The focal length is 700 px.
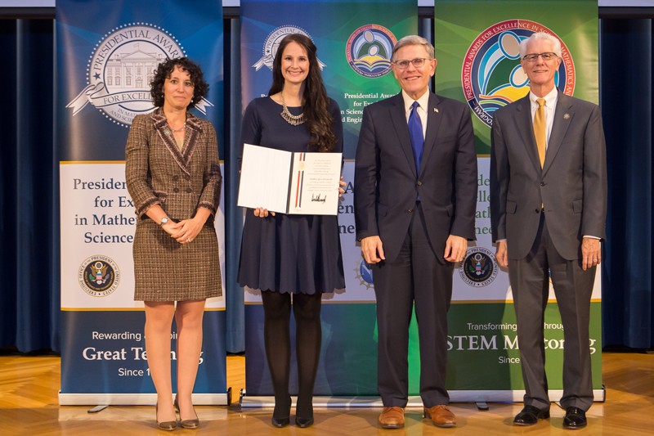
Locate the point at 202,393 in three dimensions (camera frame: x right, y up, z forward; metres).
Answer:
(-0.69, -0.97, 3.86)

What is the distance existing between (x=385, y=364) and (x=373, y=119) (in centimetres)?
118

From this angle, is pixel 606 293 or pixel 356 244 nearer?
pixel 356 244

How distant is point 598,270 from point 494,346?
0.70 m

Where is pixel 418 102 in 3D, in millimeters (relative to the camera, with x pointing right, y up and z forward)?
(443, 560, 3379)

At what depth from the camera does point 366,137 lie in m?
3.37

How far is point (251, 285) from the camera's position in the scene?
10.8ft

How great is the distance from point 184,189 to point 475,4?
1903mm

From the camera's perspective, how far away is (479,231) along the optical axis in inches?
153

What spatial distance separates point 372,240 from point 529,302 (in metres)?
0.83

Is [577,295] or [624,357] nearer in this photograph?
[577,295]

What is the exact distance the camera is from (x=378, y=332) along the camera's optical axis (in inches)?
132

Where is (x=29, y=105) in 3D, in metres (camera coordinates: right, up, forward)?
(-2.31, 0.88, 5.40)

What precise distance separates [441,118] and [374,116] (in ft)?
1.07

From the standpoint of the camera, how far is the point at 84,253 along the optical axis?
3.85m

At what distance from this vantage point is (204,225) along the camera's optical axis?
11.1 ft

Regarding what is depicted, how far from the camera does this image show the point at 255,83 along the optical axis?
3.83m

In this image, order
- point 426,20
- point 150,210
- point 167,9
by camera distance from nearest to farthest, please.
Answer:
point 150,210
point 167,9
point 426,20

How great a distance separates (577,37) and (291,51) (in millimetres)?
1674

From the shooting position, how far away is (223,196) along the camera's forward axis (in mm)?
3670

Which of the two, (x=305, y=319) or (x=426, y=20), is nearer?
(x=305, y=319)

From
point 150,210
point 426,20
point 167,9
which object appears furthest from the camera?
point 426,20

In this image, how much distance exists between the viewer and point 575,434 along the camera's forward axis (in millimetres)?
3217
